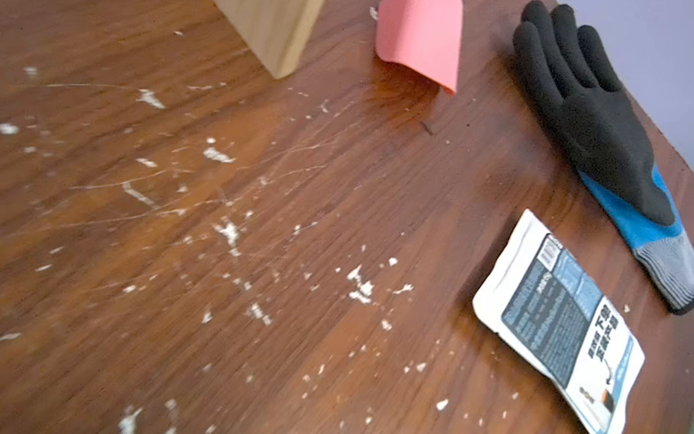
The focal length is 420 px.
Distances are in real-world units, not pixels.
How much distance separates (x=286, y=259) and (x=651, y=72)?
1.470 feet

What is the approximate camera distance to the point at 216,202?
0.19m

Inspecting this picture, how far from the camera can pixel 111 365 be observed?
14.6 cm

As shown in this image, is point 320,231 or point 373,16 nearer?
point 320,231

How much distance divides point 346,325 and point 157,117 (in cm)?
12.5

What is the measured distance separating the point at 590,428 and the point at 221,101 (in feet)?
0.84

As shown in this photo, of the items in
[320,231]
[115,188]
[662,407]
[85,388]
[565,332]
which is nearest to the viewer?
[85,388]

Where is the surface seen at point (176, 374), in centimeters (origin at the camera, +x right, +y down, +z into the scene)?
(-6.6, 5.7, 15.4)

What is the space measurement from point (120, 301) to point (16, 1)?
5.24 inches

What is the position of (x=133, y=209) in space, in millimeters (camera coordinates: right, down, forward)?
(-90, -2, 175)

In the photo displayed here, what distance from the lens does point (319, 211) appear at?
8.51 inches

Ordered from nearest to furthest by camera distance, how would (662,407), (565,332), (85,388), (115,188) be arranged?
(85,388) < (115,188) < (565,332) < (662,407)

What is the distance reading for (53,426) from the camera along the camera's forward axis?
130 millimetres

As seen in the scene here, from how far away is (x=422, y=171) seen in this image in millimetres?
263

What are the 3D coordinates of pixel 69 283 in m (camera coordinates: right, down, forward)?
(-0.104, 0.024, 0.152)

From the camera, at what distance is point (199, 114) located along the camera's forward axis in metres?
0.21

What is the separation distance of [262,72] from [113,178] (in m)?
0.10

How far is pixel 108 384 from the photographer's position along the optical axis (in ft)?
0.47

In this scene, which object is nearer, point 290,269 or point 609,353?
point 290,269

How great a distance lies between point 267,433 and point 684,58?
19.74 inches

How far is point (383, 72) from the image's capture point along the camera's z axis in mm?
283

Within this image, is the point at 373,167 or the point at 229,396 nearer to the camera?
the point at 229,396

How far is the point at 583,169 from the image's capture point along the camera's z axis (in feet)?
1.09
